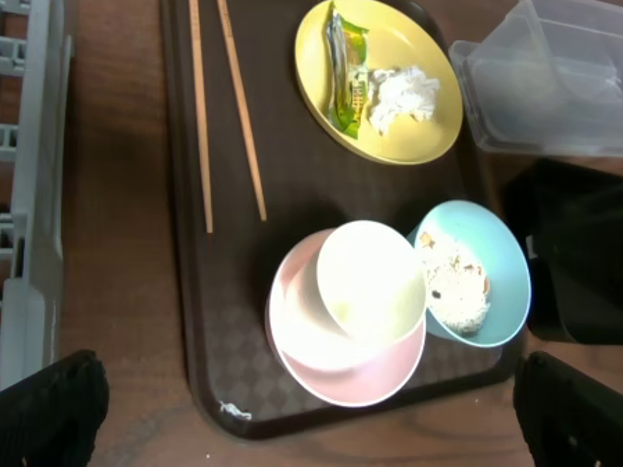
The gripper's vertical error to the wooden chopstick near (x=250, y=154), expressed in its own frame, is 1.6 inches down.
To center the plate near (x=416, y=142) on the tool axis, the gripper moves 4.2 inches right and 2.1 inches down.
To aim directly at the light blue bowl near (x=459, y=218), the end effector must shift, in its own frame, down.
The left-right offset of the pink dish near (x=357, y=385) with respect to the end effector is 1.3 inches right.
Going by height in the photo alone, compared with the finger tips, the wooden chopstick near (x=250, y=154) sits higher.
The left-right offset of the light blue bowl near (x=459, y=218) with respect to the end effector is 5.3 inches right.
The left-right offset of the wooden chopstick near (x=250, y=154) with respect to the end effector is 1.8 inches left.
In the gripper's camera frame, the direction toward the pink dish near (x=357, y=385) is down.
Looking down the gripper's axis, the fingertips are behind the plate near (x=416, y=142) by 14.0 inches.
